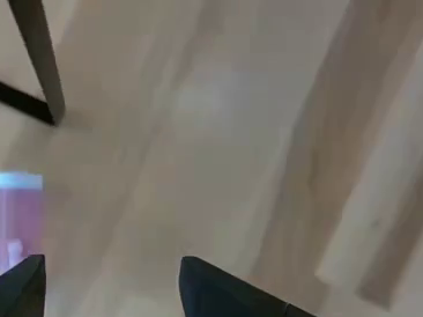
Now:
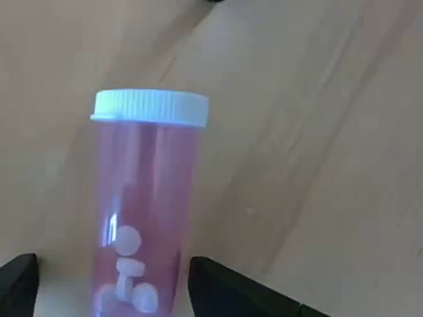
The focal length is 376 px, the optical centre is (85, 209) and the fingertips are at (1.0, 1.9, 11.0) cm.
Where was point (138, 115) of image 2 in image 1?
[10, 185]
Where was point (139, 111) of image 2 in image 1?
[10, 182]
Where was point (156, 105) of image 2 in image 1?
[18, 179]
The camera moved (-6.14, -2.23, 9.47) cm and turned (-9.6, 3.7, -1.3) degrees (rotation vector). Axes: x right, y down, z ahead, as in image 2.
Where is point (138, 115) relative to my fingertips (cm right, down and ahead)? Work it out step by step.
Match in image 1: (10, 185)
Lens distortion: small
Without the rotation = (10, 185) rotated by (9.6, -3.7, 1.3) degrees = (-17, 117)
Shift in x = -17 - 138 = -155 px
Pixels from centre = -17 - 85 = -102 px
Depth = (focal length * move right - pixels from centre * move ahead) / shift = (376 * (-6.14) - (-102) * 9.47) / (-155) = (-2308.64 - (-965.94)) / (-155) = -1342.7 / (-155) = 8.7 cm
Right of the camera = (x - centre x) * depth / focal length = (138 - 85) * 8.7 / 376 = 1.2 cm
Down from the camera = (y - centre y) * depth / focal length = (115 - 209) * 8.7 / 376 = -2.2 cm
Offset = (right, down, depth) - fingertips = (1.2, -2.2, 8.7) - (1.0, 1.9, 11.0) = (0.2, -4.1, -2.3) cm
Between the fingers? no
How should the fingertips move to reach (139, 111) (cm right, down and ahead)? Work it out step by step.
Match in image 1: (10, 182)
Lens distortion: small
Without the rotation = (10, 182) rotated by (9.6, -3.7, 1.3) degrees = (-17, 114)
Shift in x = -17 - 139 = -156 px
Pixels from centre = -17 - 85 = -102 px
Depth = (focal length * move right - pixels from centre * move ahead) / shift = (376 * (-6.14) - (-102) * 9.47) / (-156) = (-2308.64 - (-965.94)) / (-156) = -1342.7 / (-156) = 8.6 cm
Right of the camera = (x - centre x) * depth / focal length = (139 - 85) * 8.6 / 376 = 1.2 cm
Down from the camera = (y - centre y) * depth / focal length = (111 - 209) * 8.6 / 376 = -2.2 cm
Offset = (right, down, depth) - fingertips = (1.2, -2.2, 8.6) - (1.0, 1.9, 11.0) = (0.2, -4.1, -2.4) cm
Between the fingers? no
